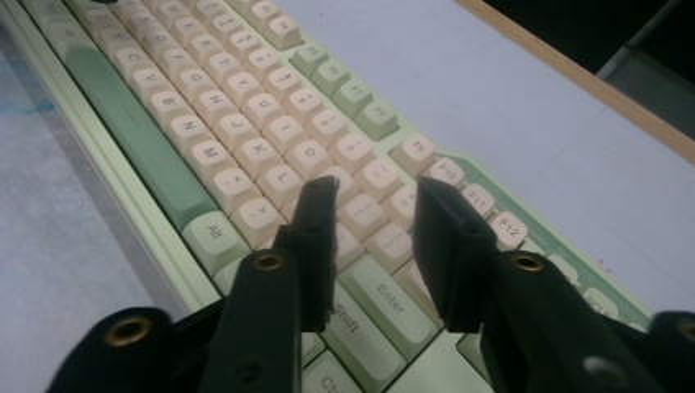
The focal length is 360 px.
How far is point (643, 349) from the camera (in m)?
0.06
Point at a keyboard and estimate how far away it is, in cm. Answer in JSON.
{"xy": [218, 110], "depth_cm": 17.2}
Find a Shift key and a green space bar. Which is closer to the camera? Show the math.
Shift key: pixel (369, 357), depth ≈ 12.2 cm
Green space bar: pixel (184, 200), depth ≈ 14.2 cm
Comparison: 12.2 < 14.2
Closer: Shift key
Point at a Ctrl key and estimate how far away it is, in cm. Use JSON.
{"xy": [325, 377], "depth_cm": 11.6}
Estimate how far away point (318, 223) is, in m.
0.08
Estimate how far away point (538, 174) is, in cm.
25.0
